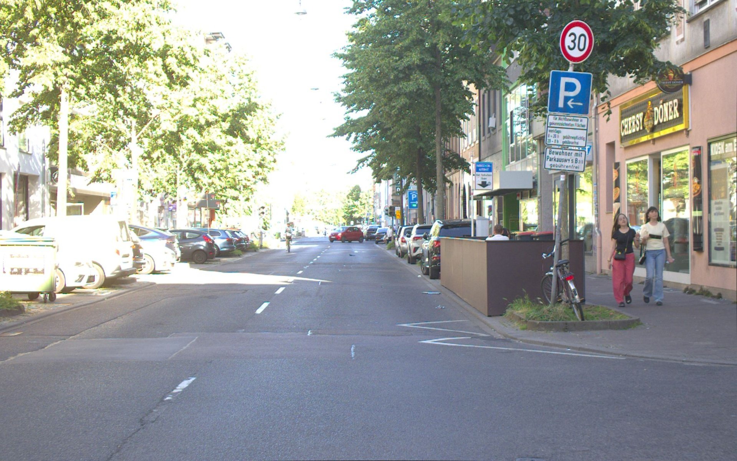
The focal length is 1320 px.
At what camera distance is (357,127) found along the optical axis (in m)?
58.8

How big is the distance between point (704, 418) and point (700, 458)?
1735 millimetres

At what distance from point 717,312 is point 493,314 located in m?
3.72

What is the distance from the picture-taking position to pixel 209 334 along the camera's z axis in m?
19.2

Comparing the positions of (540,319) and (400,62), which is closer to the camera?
(540,319)

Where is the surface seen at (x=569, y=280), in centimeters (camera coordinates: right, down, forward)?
(300, 80, 1940)

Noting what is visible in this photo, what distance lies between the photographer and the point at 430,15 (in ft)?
146

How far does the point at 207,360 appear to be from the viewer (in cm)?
1532

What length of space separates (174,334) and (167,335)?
10.1 inches

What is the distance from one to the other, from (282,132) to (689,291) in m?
53.4

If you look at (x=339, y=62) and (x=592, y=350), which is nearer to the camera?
(x=592, y=350)

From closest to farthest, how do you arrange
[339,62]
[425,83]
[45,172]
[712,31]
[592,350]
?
[592,350] → [712,31] → [425,83] → [339,62] → [45,172]

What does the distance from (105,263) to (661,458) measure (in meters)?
24.9

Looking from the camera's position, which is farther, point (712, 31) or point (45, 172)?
point (45, 172)

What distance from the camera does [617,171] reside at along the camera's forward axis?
33.7 metres

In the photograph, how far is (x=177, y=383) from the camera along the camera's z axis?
13.1 m

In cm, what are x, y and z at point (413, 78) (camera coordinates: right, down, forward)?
(163, -507, 4548)

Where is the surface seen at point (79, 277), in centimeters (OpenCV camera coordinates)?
(-646, 115, 2966)

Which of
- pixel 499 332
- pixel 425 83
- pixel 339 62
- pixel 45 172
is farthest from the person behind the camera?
pixel 45 172

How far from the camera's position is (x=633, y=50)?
62.6 feet

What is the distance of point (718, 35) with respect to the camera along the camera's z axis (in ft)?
79.8

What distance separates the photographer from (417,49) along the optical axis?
45.5 meters

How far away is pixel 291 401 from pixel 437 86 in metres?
33.5
